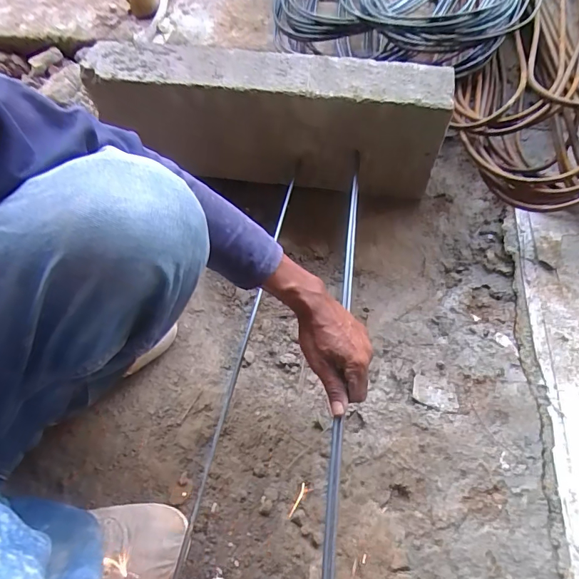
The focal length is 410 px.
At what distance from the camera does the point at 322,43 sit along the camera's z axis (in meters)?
0.859

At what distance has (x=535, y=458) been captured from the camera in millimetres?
532

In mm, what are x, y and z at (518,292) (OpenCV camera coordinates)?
(362, 5, 645)

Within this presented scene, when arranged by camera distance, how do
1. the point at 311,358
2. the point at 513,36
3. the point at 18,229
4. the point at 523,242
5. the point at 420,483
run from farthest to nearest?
1. the point at 513,36
2. the point at 523,242
3. the point at 420,483
4. the point at 311,358
5. the point at 18,229

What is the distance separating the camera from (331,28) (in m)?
0.829

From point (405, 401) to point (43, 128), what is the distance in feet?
1.776

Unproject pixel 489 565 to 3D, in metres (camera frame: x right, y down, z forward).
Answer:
(0.238, 0.329, 0.487)

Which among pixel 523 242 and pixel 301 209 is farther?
pixel 301 209

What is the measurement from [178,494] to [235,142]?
1.869 feet

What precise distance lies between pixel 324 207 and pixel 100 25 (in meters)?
0.760

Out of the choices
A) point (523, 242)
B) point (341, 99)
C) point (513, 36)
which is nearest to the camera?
point (341, 99)

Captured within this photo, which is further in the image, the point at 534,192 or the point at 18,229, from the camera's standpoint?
the point at 534,192

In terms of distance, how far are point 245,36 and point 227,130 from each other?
47.0 centimetres

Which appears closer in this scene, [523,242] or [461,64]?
[523,242]

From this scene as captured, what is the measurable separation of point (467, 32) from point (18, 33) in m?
1.061

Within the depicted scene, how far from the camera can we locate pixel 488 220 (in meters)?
0.721

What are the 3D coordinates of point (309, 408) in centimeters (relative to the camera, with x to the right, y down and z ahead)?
(3.0, 18.0, 61.8)

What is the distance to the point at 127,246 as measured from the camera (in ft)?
0.774

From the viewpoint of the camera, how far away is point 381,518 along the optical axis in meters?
0.537

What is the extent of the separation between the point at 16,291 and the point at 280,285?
0.886 ft

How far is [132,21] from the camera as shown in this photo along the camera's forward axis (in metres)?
1.009

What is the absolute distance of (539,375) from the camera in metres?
0.578

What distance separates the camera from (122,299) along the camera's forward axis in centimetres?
24.8
